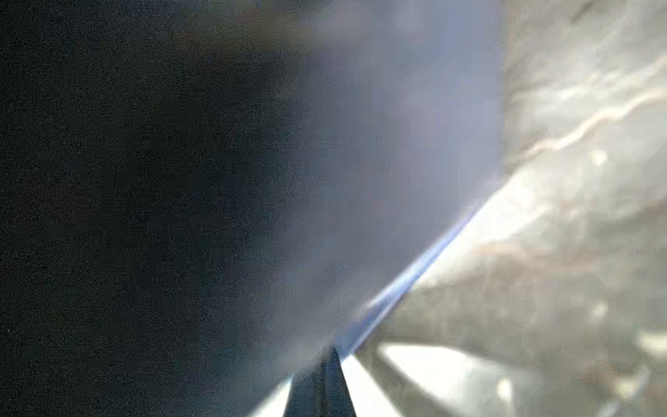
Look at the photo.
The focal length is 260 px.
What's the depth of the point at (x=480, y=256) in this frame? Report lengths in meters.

0.069m

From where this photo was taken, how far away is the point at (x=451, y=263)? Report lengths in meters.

0.075m

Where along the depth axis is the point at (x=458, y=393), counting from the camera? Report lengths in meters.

0.075m

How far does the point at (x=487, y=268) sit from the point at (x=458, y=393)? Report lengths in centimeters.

3.5cm

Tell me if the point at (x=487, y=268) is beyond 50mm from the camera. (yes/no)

yes

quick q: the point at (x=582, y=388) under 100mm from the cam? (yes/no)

yes

